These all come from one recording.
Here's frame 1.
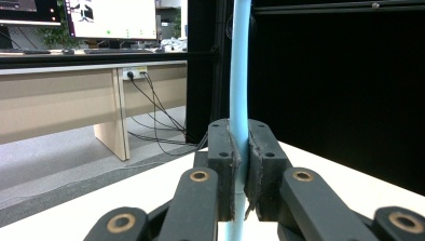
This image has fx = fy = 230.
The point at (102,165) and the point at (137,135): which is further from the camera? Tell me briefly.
Probably the point at (137,135).
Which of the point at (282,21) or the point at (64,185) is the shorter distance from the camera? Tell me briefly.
That's the point at (282,21).
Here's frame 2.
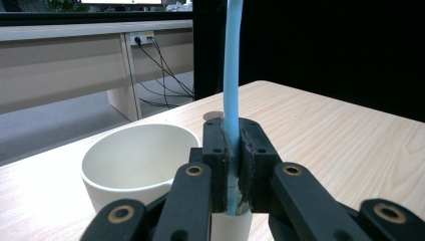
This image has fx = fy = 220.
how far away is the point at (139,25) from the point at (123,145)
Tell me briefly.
About 1.31 m, straight-line.
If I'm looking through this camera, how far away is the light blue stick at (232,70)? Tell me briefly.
About 0.09 m.
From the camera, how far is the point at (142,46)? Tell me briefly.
Its depth is about 1.37 m.
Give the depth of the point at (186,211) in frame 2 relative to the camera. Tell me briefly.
I'd estimate 0.05 m.
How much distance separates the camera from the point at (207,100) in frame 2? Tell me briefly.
It's 0.46 m away.
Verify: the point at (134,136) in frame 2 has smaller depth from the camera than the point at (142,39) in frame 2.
yes
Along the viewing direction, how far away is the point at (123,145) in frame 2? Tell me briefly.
I'd say 0.16 m.
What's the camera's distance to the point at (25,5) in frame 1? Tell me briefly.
It's roughly 1.36 m from the lens.
